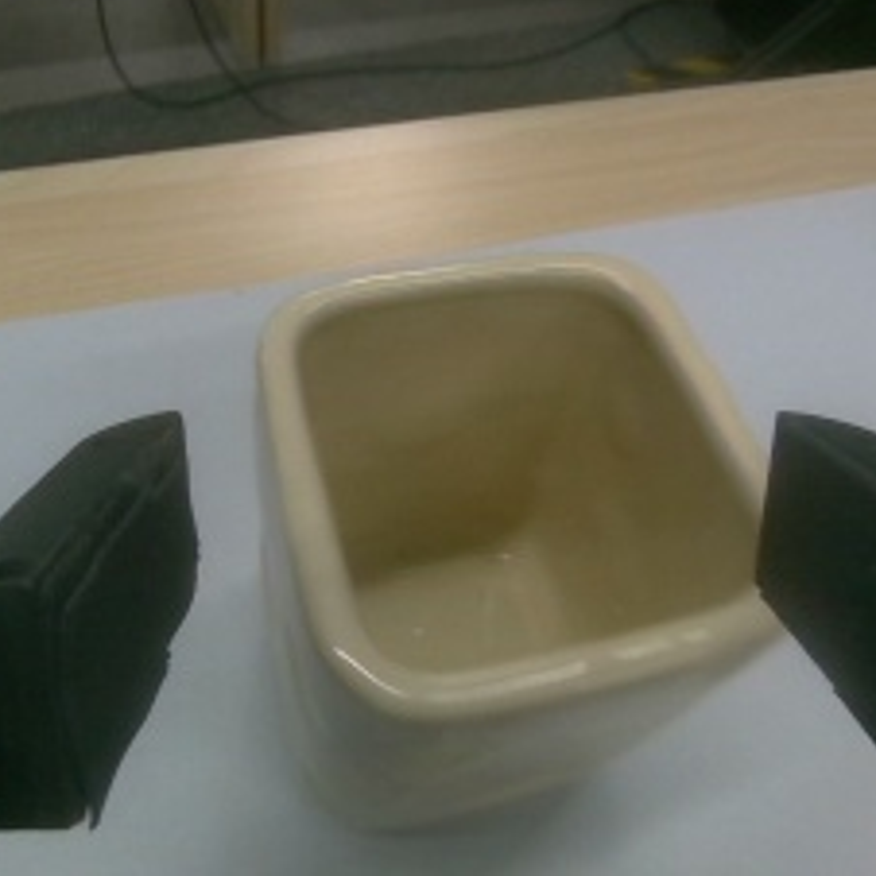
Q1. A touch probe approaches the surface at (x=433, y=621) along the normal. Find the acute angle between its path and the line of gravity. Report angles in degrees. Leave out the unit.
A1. 1

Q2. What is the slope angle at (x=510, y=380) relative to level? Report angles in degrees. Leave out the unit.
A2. 85

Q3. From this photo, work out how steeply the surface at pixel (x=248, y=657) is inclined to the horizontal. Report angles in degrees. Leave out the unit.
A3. 0

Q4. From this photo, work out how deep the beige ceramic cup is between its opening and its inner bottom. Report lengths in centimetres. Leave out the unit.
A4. 10.9

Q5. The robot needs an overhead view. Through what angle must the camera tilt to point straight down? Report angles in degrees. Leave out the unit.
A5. 34

